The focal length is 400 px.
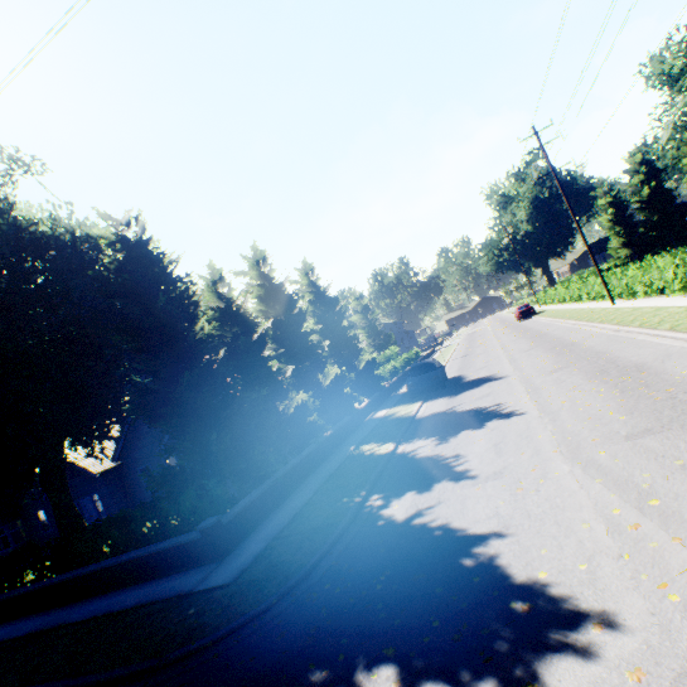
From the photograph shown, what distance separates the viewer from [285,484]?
12867mm

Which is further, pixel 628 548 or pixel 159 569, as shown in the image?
pixel 159 569

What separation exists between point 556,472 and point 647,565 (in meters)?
2.86

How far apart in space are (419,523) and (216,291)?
12.7 metres

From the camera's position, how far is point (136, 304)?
12649 mm

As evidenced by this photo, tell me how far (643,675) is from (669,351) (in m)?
10.6

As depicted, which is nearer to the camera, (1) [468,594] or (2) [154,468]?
(1) [468,594]

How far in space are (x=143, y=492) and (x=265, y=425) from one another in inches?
597

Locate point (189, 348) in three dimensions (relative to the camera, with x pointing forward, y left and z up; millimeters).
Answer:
(12943, 4949, -195)

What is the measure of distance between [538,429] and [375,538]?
4.69 m

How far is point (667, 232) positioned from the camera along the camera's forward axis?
50942 mm

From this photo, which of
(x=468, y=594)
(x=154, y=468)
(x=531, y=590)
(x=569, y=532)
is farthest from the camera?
(x=154, y=468)

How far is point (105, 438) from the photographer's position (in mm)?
14265

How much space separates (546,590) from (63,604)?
522 inches

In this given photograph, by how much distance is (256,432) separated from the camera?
1291 centimetres

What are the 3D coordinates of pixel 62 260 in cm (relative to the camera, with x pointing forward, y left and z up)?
(1433, 993, 290)

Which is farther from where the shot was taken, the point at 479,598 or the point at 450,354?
the point at 450,354

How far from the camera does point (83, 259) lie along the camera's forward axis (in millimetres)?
14691

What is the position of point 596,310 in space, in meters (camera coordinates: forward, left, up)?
(25.26, -15.76, 1.97)

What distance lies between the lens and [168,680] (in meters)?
5.53

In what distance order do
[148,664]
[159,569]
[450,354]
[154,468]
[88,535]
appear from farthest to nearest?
[450,354] > [154,468] > [88,535] > [159,569] > [148,664]

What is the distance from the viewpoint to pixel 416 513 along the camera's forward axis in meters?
7.56

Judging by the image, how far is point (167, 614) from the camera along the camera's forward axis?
24.8ft
